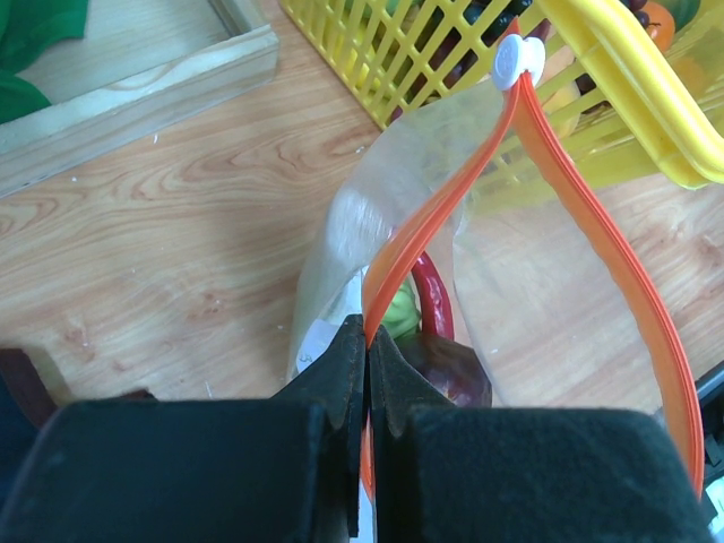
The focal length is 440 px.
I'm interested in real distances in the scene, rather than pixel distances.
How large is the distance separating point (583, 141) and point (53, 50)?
368 millimetres

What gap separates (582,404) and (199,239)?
0.381 m

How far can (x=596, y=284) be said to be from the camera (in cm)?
45.4

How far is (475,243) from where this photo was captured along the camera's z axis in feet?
1.363

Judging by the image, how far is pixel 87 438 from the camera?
33 mm

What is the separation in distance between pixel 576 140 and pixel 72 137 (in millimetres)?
311

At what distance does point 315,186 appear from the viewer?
0.375 meters

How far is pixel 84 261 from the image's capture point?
31.3 cm

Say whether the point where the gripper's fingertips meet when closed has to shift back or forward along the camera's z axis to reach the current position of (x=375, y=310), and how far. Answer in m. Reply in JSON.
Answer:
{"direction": "back", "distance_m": 0.028}

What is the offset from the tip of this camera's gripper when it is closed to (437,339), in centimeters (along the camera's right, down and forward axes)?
(4.5, 2.3, 13.5)

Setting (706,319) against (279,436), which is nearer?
(279,436)

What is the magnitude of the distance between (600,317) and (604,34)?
34.1cm

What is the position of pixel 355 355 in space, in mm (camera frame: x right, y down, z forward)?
(-3, 20, 109)

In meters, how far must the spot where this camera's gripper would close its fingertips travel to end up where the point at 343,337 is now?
0.026

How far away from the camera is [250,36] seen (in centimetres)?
32.1

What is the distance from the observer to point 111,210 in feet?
1.060

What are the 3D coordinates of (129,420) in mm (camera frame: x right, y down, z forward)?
(-18, 11, 34)

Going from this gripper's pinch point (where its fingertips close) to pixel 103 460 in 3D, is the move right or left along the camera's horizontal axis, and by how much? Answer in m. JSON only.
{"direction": "left", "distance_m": 0.019}

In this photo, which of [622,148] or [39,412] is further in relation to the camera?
[39,412]

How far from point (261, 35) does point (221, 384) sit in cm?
26.0

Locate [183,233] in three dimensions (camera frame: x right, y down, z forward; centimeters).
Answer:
(-14.2, -3.2, 33.7)

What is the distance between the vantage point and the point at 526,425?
0.111 ft

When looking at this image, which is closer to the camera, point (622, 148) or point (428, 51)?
point (622, 148)

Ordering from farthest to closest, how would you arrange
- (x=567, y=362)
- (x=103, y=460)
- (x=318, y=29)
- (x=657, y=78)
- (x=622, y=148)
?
(x=567, y=362) > (x=318, y=29) > (x=622, y=148) > (x=657, y=78) > (x=103, y=460)

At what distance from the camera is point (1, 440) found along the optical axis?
0.246 meters

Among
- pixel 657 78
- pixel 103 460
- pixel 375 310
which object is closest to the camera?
pixel 103 460

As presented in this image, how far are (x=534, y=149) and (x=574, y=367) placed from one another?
34.4cm
